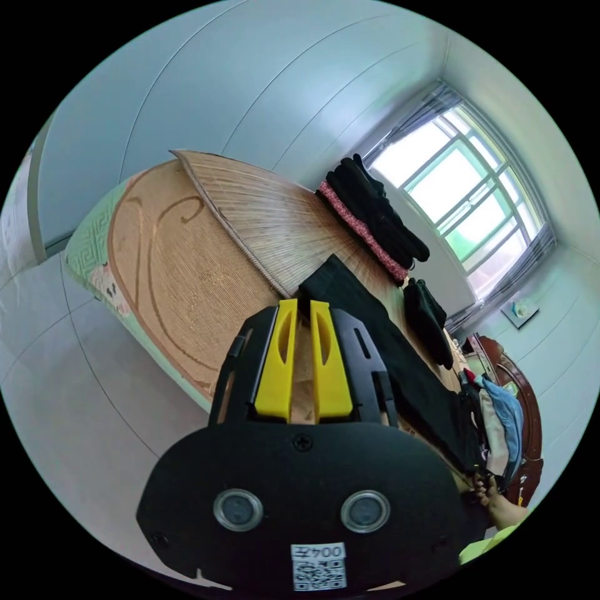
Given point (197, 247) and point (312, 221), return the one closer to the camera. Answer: point (197, 247)
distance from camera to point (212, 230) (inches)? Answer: 11.2 in
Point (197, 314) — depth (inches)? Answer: 10.6 in
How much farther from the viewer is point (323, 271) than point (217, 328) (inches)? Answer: 5.5 in
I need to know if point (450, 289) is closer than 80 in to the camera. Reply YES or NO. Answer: NO
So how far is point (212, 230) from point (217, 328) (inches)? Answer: 7.0 in
